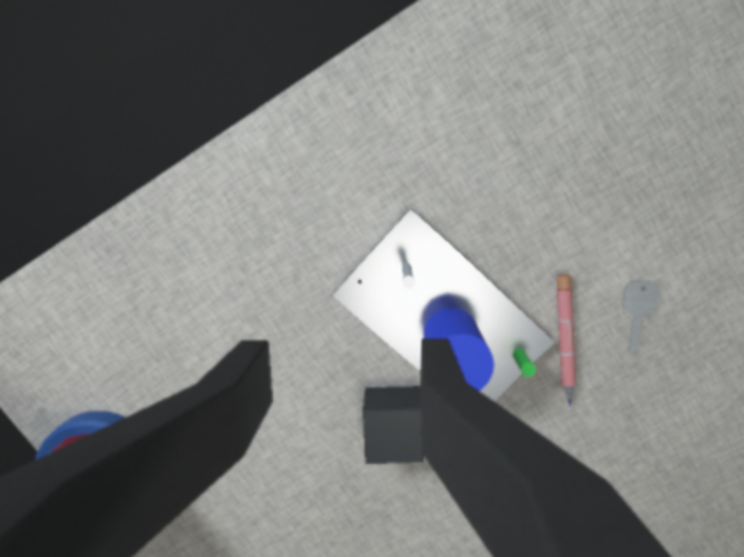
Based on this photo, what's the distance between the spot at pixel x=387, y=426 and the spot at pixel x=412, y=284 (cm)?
Around 11.2 cm.
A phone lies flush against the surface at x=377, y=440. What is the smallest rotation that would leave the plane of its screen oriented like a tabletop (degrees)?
Around 0°.
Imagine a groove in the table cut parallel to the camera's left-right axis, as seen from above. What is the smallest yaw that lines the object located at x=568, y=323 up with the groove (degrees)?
Around 83°.
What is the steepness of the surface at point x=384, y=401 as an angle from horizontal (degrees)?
Around 89°.
